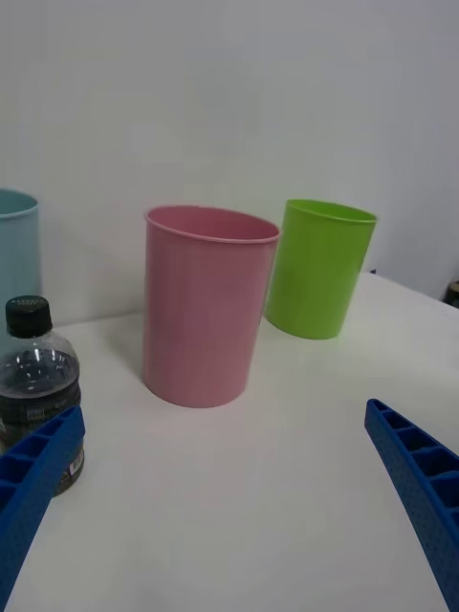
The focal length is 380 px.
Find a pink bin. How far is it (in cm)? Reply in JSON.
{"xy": [206, 306], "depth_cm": 40.6}
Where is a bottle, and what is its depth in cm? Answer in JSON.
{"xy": [38, 382], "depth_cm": 28.7}
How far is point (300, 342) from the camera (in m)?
0.667
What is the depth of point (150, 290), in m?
0.432
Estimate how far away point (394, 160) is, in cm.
92.4
